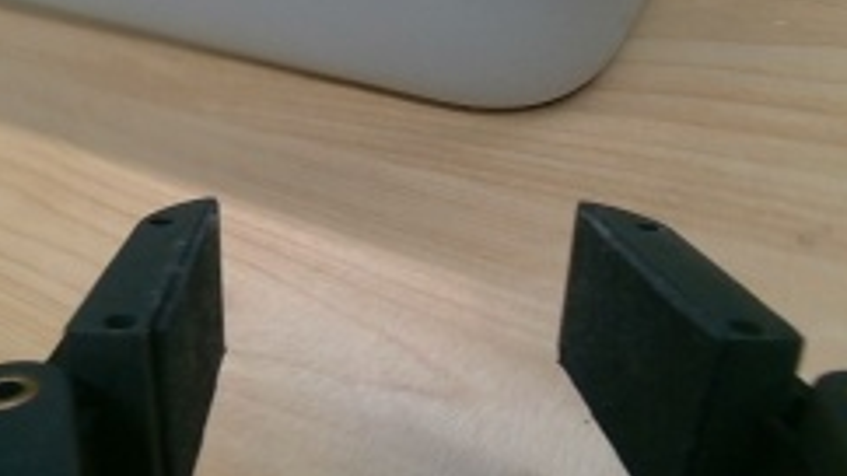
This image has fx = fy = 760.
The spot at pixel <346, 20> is 2.2 cm above the table.
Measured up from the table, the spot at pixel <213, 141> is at 0.0 cm.
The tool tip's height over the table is 2.9 cm.
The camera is 11.9 cm above the table.
